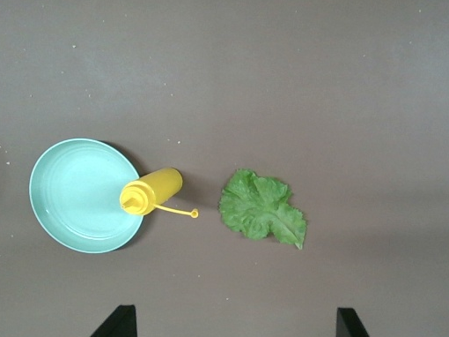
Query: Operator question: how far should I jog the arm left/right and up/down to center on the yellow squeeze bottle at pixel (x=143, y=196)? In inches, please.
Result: left 5.5 in, up 0.9 in
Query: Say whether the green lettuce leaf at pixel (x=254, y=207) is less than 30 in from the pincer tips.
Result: yes
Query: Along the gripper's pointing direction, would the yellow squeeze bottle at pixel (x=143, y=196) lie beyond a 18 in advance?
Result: no
